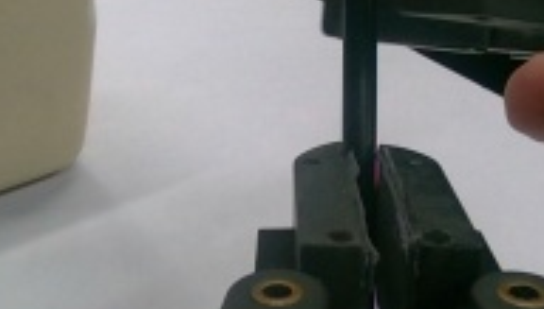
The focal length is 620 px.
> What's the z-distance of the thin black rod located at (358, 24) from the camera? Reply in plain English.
By my estimate, the thin black rod located at (358, 24) is 9.6 cm from the camera.
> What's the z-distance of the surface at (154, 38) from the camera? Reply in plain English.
By my estimate, the surface at (154, 38) is 43.4 cm from the camera.
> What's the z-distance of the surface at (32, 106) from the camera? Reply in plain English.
By my estimate, the surface at (32, 106) is 25.0 cm from the camera.
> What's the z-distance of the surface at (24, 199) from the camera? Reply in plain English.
By my estimate, the surface at (24, 199) is 26.9 cm from the camera.
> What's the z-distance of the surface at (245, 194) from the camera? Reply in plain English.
By my estimate, the surface at (245, 194) is 31.1 cm from the camera.
